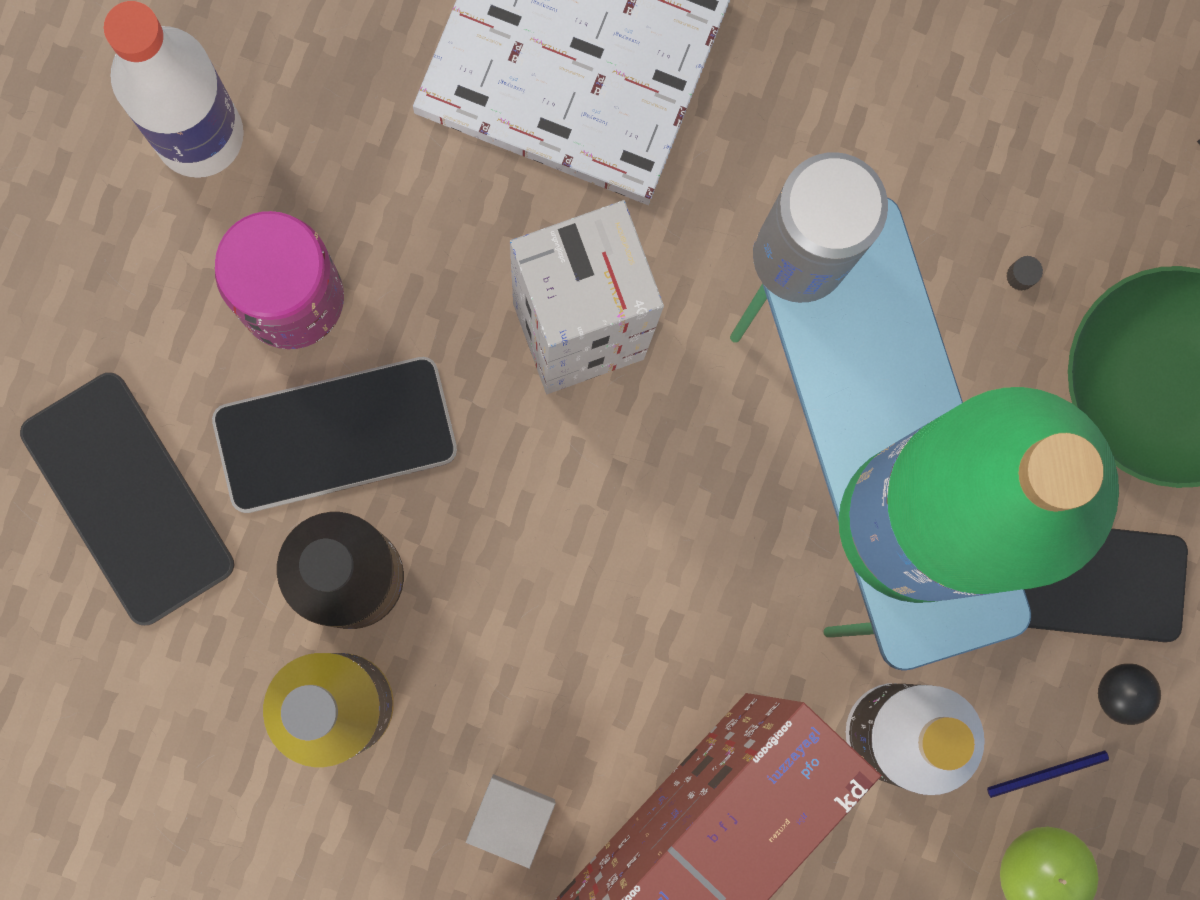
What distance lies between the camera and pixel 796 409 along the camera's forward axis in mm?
1361

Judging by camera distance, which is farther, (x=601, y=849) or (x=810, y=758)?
(x=601, y=849)

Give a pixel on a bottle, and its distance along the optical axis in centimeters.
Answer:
(339, 571), 117.0 centimeters

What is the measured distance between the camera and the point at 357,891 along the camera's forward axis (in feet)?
4.33

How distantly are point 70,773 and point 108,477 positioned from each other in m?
0.19

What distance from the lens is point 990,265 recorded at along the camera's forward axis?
1.38 metres

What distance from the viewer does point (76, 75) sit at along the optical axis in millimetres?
1367

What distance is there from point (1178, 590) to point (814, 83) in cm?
41.5

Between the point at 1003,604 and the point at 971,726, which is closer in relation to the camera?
the point at 1003,604

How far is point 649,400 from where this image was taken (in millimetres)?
1358

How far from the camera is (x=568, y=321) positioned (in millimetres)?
1149

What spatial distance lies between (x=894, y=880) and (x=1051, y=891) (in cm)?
10.5

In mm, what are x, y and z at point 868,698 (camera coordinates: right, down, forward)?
(171, 159, 1309)

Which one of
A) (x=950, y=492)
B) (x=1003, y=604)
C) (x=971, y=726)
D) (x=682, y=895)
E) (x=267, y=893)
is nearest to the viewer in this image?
(x=950, y=492)

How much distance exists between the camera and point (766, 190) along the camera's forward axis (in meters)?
1.38

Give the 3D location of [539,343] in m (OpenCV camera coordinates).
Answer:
(-0.036, -0.064, 1.225)

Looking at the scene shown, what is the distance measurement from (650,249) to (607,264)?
8.64 inches

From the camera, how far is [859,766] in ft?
3.45
